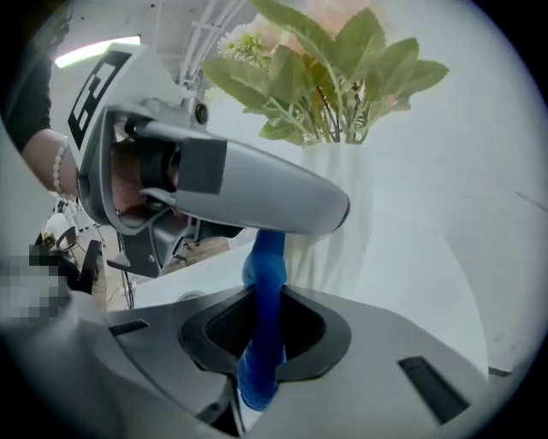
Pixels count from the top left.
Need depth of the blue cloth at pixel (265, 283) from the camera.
9.5cm
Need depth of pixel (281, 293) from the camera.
9.3cm
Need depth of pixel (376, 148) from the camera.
48.6cm
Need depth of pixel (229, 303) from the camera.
7.1cm
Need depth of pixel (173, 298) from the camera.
19.2cm
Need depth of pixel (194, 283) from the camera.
23.2cm
